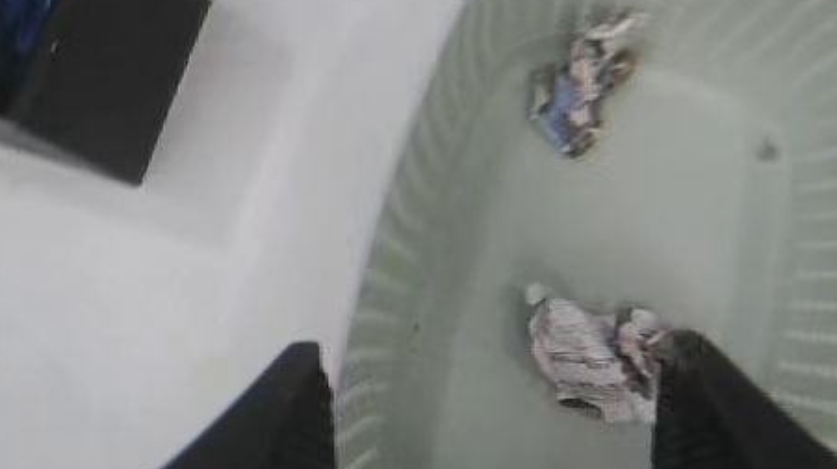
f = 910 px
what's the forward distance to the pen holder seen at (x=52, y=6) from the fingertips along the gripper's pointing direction Approx. 11.3 cm.
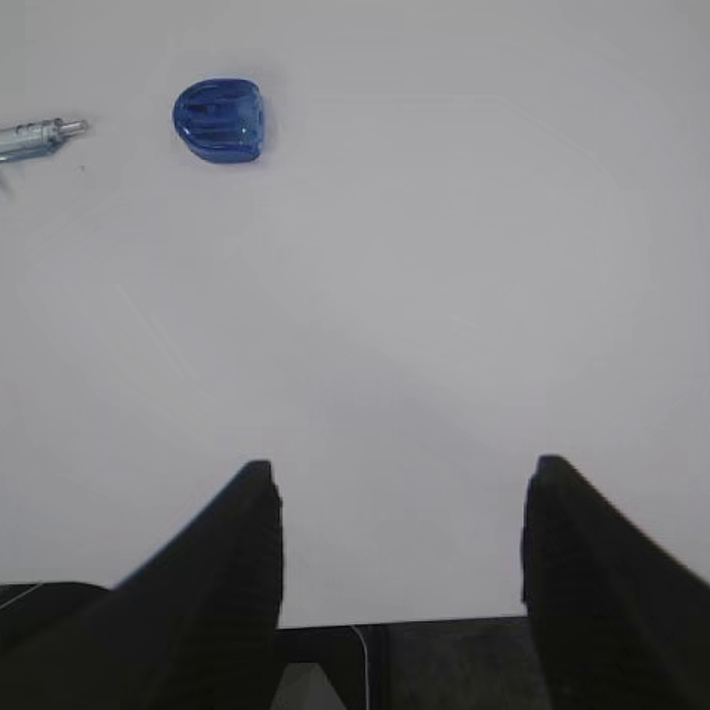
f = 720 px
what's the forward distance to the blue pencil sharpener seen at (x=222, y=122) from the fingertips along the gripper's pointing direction Approx. 25.1 cm.
